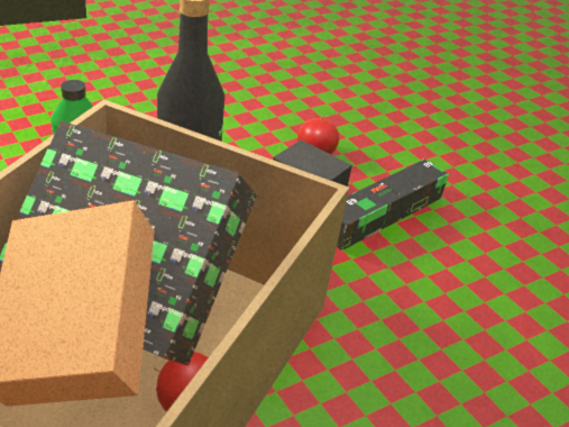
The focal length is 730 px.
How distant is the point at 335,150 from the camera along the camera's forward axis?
3.489ft

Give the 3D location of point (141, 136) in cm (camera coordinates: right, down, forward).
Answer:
(-16.0, -8.7, 81.4)

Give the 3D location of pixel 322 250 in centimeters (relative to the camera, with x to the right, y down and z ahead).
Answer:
(3.7, 3.6, 73.1)

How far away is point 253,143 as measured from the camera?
3.583 feet

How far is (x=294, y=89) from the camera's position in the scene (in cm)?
123.2

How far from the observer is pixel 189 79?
2.552 feet

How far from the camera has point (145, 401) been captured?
706 mm

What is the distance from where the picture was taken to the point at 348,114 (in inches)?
46.69

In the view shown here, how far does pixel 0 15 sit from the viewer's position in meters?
1.13

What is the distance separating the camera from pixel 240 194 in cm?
66.2

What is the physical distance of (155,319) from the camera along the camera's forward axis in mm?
623

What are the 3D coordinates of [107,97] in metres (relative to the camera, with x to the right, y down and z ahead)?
(-0.283, -0.186, 1.152)
